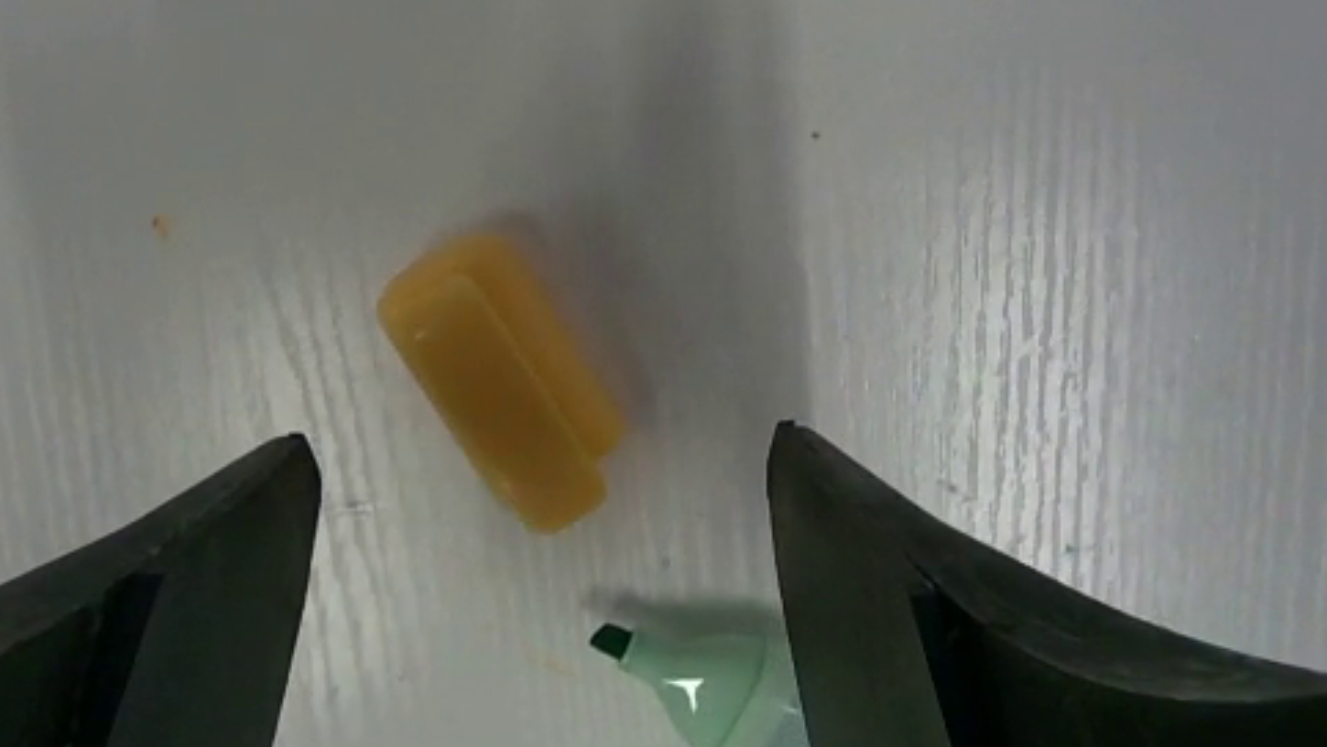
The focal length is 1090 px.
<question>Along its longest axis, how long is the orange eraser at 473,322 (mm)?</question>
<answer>That's around 46 mm.</answer>
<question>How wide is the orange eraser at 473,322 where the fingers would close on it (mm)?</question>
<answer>About 23 mm, judging by the image.</answer>
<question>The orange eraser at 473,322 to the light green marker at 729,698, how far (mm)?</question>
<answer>Estimated: 72 mm.</answer>
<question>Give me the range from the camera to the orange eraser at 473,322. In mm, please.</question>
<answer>About 159 mm.</answer>
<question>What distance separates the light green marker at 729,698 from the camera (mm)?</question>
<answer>It's roughly 171 mm from the lens.</answer>
